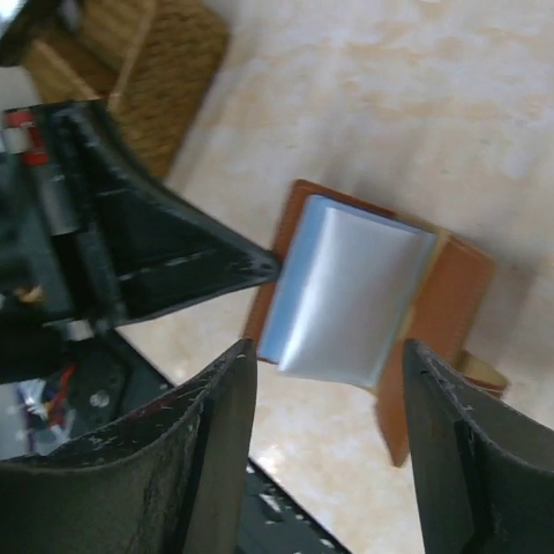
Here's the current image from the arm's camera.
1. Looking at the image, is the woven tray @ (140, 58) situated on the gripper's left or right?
left
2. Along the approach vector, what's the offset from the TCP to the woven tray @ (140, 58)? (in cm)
22.6
